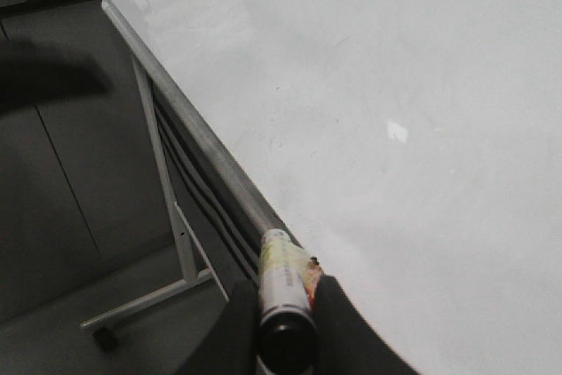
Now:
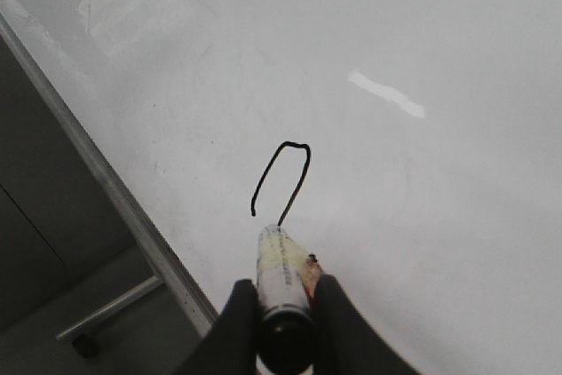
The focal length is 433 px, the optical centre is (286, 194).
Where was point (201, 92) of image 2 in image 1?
[331, 77]
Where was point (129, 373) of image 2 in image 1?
[144, 373]
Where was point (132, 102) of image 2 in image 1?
[253, 85]
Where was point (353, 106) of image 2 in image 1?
[498, 91]
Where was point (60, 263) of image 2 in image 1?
[97, 254]
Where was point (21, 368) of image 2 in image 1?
[40, 351]
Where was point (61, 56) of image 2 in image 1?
[179, 44]
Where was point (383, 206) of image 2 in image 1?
[521, 178]
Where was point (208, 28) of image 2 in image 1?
[347, 23]
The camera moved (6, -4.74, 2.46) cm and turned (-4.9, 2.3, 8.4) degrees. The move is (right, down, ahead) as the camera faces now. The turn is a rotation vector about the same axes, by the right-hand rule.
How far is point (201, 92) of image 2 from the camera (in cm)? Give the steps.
Same point in image 1: (331, 77)
Lens distortion: small
With the camera's turn undone = (331, 77) rotated by (4.9, -2.3, -8.4) degrees = (294, 32)
Parallax in x = 294 - 201 = 93 px
Pixels from centre = 294 - 286 = 8 px
Depth = (focal length * move right - pixels from centre * move ahead) / parallax = (433 * 6 - 8 * 2.46) / 93 = (2598 - 19.68) / 93 = 2578.32 / 93 = 27.7 cm
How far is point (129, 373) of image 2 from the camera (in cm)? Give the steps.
Same point in image 1: (144, 373)
Lens distortion: small
With the camera's turn undone = (144, 373) rotated by (4.9, -2.3, -8.4) degrees = (154, 353)
Parallax in x = 154 - 129 = 25 px
Pixels from centre = 154 - 286 = -132 px
Depth = (focal length * move right - pixels from centre * move ahead) / parallax = (433 * 6 - (-132) * 2.46) / 25 = (2598 - (-324.72)) / 25 = 2922.72 / 25 = 116.9 cm
